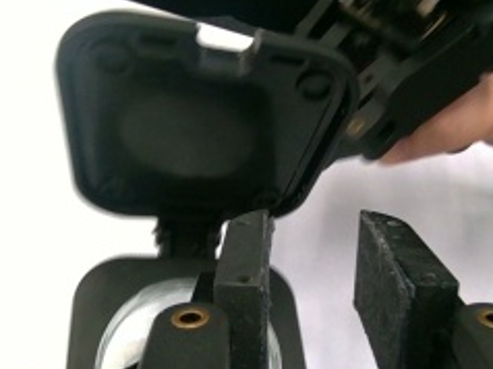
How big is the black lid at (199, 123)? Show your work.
Physical span ≈ 7.2 cm
Opposite edges: (63, 104), (334, 142)
Span in pixels = √((334 - 63)² + (142 - 104)²) = 274 px
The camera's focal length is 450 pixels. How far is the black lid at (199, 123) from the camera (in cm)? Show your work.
Depth = focal length · physical span / span in pixels = 450 · 7.2 / 274 = 11.8 cm
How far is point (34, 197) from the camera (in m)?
0.244
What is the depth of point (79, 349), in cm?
13.3
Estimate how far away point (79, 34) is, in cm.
9.2
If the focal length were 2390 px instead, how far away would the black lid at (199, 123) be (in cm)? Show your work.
Depth = focal length · physical span / span in pixels = 2390 · 7.2 / 274 = 62.8 cm
